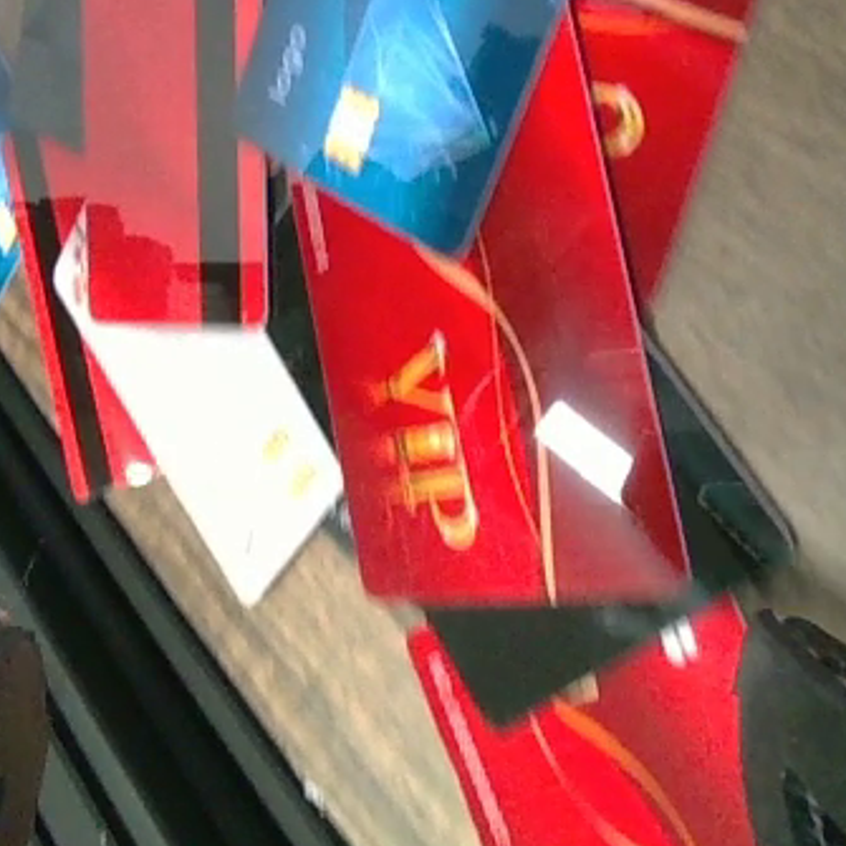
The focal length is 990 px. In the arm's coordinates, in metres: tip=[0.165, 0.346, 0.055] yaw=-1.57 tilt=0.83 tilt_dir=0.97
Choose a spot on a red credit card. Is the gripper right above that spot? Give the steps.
Red credit card: pixel (498, 438)
Going straight down, the gripper lands at: (608, 591)
Offset right in the image: about -0.017 m
Offset up in the image: about 0.018 m
Image right, in the arm's axes = (cos(yaw), sin(yaw)) = (cos(-1.57), sin(-1.57)) = (0.001, -1.000)
Image up, in the arm's axes = (-sin(yaw), cos(yaw)) = (1.000, 0.001)
Move = offset right * image right + offset up * image up = -0.017 * (0.001, -1.000) + 0.018 * (1.000, 0.001) = (0.018, 0.017) m
New position = tip + move = (0.165, 0.346) + (0.018, 0.017) = (0.183, 0.363) m
Distance to move = sqrt(0.018^2 + 0.017^2) = 0.025 m
Lined up (within 0.02 m)? 0.025 >= 0.02, so no
